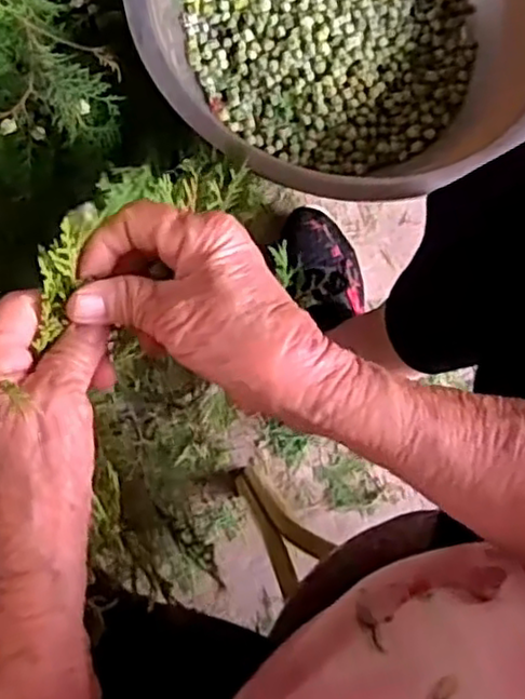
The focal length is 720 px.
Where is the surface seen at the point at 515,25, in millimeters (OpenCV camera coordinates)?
(282, -360, 775)

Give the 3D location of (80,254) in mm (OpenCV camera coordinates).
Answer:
(-84, -44, 324)

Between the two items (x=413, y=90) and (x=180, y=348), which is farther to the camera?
(x=413, y=90)

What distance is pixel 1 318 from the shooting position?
307 millimetres

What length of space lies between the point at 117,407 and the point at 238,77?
45.8 cm

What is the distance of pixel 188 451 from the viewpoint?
761 millimetres

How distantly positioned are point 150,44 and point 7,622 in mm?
516

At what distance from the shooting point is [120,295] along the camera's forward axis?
31.9cm

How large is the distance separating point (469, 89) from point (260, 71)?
23.7 cm

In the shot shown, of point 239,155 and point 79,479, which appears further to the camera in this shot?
point 239,155

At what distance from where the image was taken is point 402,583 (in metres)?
0.38

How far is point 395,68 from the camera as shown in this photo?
30.61 inches

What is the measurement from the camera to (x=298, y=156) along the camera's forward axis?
772 mm

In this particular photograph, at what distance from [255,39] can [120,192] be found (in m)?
0.40

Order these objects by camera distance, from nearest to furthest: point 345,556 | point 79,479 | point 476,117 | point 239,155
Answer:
point 79,479 → point 345,556 → point 239,155 → point 476,117

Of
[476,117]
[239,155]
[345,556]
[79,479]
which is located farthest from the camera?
[476,117]

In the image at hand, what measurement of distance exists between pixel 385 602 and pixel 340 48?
0.59m

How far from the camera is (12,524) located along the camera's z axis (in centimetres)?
29.1

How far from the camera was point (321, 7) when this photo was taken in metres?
0.76

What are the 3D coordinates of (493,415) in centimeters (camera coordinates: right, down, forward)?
(9.5, 2.6, 31.4)

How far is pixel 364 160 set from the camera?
77.7cm

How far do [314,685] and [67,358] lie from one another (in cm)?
17.9
